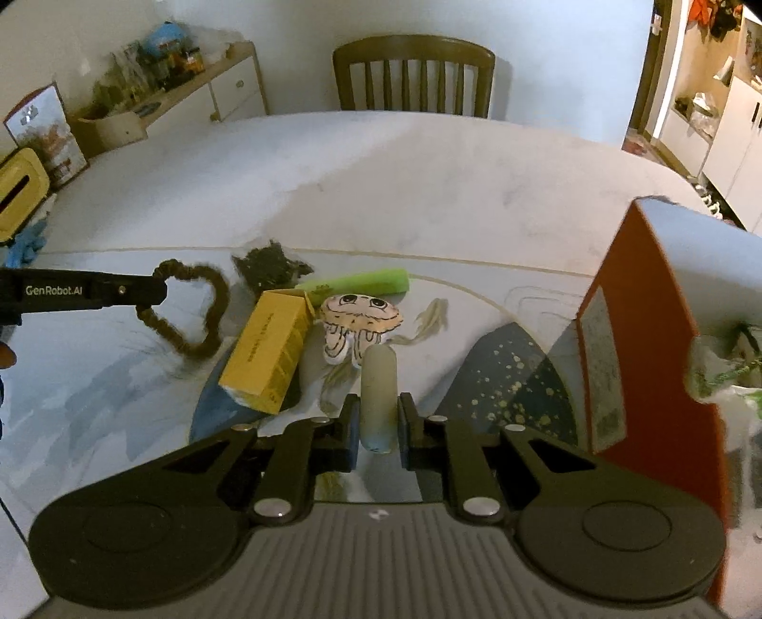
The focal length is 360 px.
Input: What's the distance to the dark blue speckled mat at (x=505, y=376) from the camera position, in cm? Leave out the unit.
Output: 20.8
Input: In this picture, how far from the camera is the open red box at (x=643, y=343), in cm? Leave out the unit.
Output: 13.3
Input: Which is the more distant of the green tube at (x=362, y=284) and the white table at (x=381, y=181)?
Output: white table
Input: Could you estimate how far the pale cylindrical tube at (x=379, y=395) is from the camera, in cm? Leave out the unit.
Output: 12.0
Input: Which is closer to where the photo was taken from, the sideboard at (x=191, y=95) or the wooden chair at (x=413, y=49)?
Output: sideboard
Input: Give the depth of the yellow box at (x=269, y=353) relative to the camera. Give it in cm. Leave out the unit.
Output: 19.5
